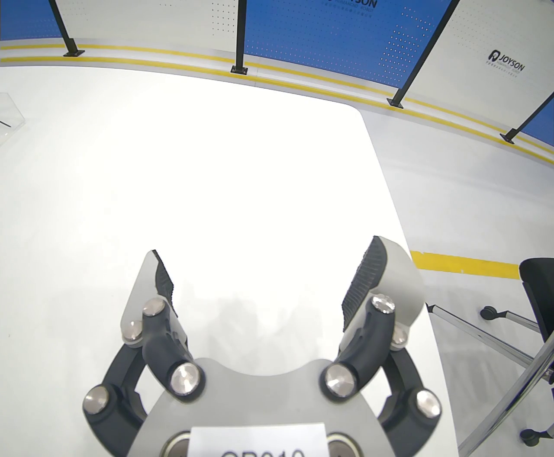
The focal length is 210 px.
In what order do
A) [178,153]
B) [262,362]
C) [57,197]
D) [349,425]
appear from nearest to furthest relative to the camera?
1. [349,425]
2. [262,362]
3. [57,197]
4. [178,153]

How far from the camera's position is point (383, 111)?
6.239 feet

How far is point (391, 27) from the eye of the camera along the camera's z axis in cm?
145.7

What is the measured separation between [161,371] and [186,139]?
0.30 meters

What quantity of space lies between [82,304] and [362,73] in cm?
241.0

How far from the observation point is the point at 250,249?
0.21 m

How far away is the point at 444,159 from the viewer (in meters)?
1.67

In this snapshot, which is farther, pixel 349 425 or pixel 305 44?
pixel 305 44

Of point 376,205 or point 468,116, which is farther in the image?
point 468,116

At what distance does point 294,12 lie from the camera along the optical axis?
1434 mm

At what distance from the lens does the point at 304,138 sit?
33.1 cm

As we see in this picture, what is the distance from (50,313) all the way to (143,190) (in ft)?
0.45

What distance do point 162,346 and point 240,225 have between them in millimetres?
163

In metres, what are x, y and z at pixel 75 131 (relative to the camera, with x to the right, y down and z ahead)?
(-0.263, -0.136, 0.276)

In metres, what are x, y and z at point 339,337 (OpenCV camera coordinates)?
(0.061, 0.092, 0.177)

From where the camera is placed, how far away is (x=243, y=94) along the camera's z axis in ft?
1.25

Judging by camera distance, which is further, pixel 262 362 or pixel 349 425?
pixel 262 362

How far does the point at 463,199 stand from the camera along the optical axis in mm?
1471

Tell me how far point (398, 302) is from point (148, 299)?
10.1 cm

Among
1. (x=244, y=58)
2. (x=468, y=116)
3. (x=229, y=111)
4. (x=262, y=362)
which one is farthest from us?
(x=468, y=116)

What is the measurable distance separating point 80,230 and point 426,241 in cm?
155.2

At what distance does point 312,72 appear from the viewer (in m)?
1.84

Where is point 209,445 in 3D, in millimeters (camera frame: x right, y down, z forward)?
(-13, 50, 47)
